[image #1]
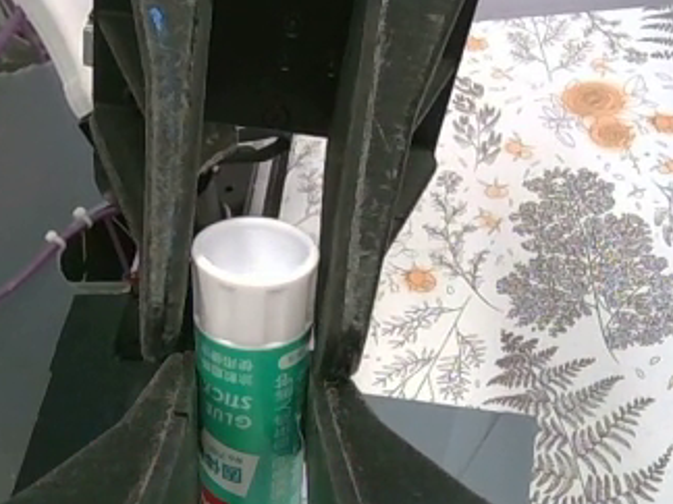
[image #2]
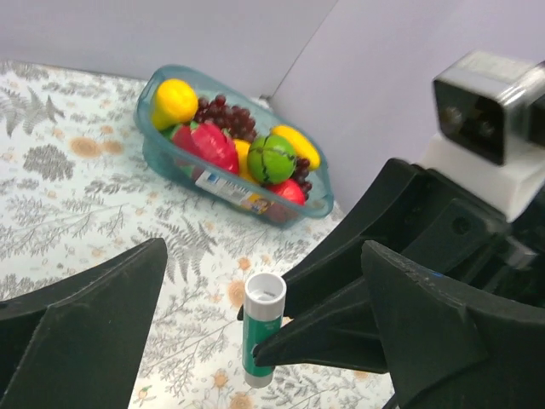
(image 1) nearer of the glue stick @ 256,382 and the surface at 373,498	the surface at 373,498
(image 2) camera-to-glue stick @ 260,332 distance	0.158 metres
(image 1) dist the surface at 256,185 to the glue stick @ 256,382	0.488 metres
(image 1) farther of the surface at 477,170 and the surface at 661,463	the surface at 477,170
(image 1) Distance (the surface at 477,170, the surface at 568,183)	0.062 metres
